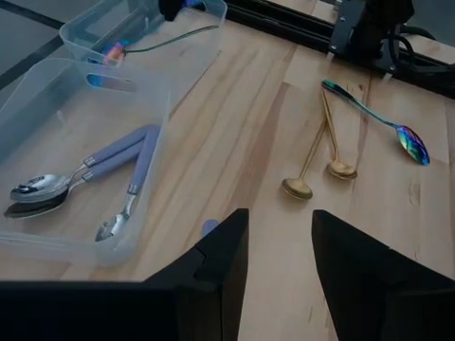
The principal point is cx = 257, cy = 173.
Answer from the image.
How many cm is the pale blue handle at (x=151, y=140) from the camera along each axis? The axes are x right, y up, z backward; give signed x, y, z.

-12.6, 3.9, -36.5

